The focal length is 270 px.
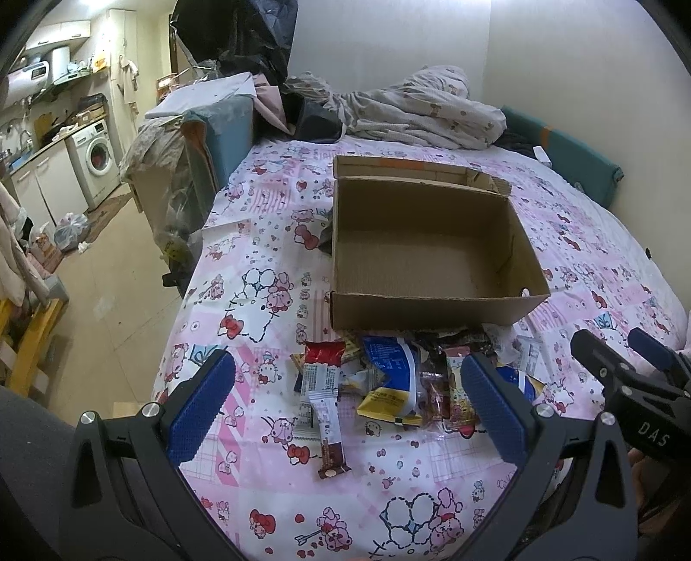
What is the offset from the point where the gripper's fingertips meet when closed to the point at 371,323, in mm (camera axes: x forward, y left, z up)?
(186, -29, -22)

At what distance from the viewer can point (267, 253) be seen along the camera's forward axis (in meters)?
0.437

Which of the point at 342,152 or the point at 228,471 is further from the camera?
the point at 342,152

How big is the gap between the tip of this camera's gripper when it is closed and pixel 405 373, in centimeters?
14.0

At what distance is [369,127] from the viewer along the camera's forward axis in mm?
984

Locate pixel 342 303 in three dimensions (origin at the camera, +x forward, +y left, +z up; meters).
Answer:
(0.273, 0.005, -0.028)

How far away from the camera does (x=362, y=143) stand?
0.937 metres

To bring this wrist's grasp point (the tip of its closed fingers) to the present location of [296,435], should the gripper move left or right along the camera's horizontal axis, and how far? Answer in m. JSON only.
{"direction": "left", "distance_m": 0.050}

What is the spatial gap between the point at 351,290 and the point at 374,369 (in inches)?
5.40

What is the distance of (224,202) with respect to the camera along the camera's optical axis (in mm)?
536

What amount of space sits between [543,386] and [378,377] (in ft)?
0.717

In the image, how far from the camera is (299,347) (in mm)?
307

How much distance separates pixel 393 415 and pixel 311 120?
3.230 feet

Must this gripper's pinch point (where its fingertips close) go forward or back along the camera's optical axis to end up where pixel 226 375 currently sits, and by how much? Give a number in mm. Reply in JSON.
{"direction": "back", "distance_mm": 30}

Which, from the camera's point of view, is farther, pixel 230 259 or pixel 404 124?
pixel 404 124

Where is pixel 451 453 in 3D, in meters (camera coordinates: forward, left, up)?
(0.214, -0.107, -0.182)

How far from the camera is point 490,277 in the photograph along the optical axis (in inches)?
15.58

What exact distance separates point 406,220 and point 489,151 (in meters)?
0.988

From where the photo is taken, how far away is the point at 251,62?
760mm

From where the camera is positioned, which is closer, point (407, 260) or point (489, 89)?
point (407, 260)

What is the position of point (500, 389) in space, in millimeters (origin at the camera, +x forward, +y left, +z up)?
(77, -54, -40)

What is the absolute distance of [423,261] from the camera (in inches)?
16.01

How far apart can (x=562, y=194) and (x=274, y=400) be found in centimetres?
111.9

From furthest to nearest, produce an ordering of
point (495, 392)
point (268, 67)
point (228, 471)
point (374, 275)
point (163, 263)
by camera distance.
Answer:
point (163, 263)
point (268, 67)
point (374, 275)
point (228, 471)
point (495, 392)

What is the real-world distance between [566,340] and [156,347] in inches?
45.66

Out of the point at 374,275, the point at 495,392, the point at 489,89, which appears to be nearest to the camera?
the point at 495,392

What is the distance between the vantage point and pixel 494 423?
0.073m
